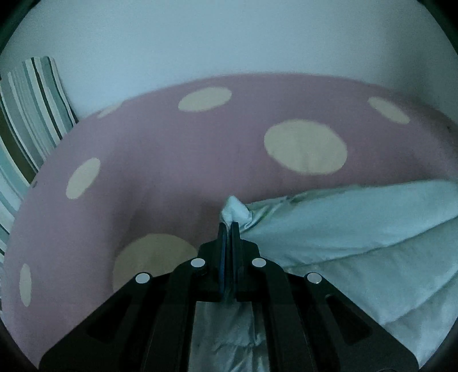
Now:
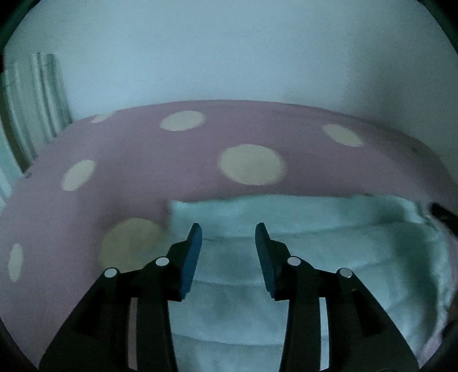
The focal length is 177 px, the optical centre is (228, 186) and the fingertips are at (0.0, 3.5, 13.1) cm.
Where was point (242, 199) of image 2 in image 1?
[316, 195]
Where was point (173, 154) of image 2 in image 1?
[199, 139]
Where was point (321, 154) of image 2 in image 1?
[378, 131]
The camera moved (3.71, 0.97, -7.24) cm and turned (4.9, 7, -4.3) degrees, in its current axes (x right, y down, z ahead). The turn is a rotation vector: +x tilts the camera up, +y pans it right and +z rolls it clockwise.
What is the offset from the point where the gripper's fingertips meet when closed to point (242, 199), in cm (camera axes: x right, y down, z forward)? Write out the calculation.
Match in image 1: (316, 195)
Lens distortion: too large to triangulate
Estimated depth ≈ 22.0 cm
Right of the camera = (x - centre x) · depth / focal length = (242 - 228) · 22.0 / 177 = 1.7 cm
Down from the camera = (y - centre y) · depth / focal length = (199 - 186) · 22.0 / 177 = 1.6 cm
From the fingertips = (right, down, depth) - fingertips = (1.7, 1.6, 22.0) - (0.0, 3.5, 13.1) = (1.7, -1.9, 8.9) cm
Between the fingers? no
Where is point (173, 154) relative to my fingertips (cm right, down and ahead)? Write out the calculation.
Match in image 1: (199, 139)
Lens distortion: small
Without the rotation = (199, 139) rotated by (-4.9, -7, 4.3) degrees = (180, 151)
Shift in x = 180 - 173 = 7 px, too small to triangulate
Estimated depth ≈ 31.0 cm
Right of the camera ≈ -10.1 cm
Down from the camera ≈ -5.9 cm
From the fingertips = (right, down, depth) - fingertips = (-10.1, -5.9, 31.0) - (0.0, 3.5, 13.1) = (-10.1, -9.4, 17.9) cm
Between the fingers? no
